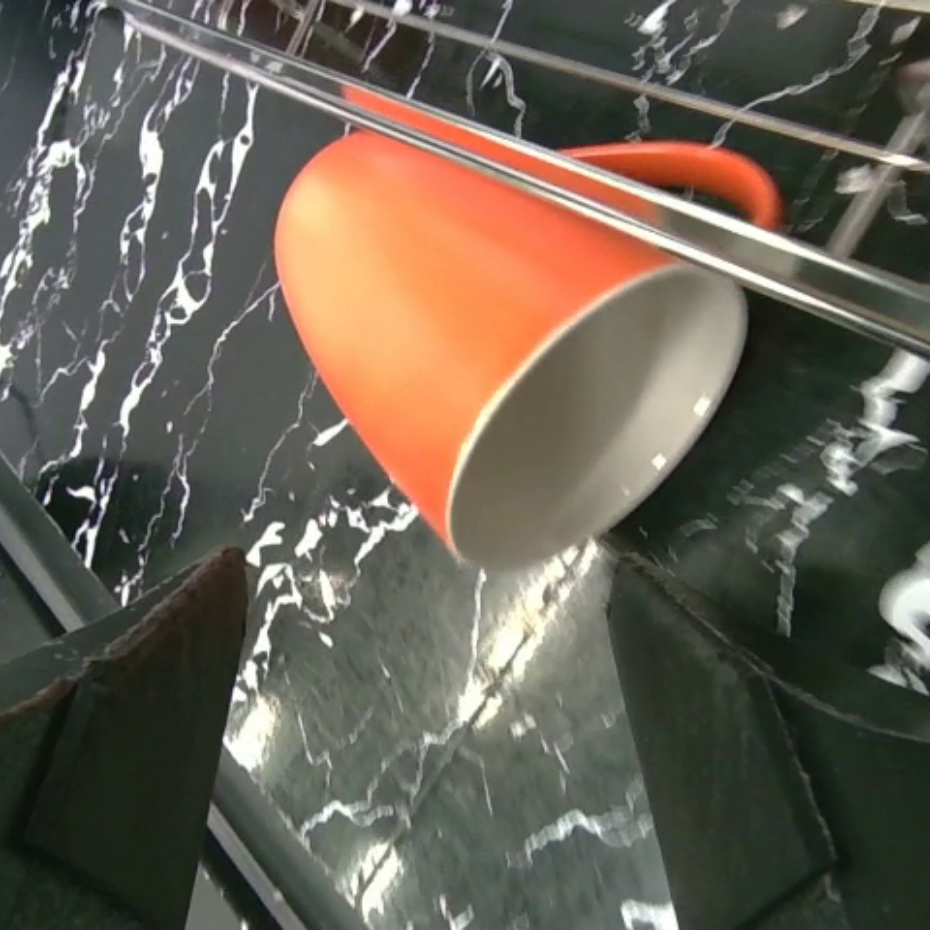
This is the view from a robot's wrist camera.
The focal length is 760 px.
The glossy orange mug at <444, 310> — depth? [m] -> I'd say 0.151 m.
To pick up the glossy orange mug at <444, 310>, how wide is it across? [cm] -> Approximately 6.5 cm.
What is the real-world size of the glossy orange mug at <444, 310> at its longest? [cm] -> Probably 11.1 cm.
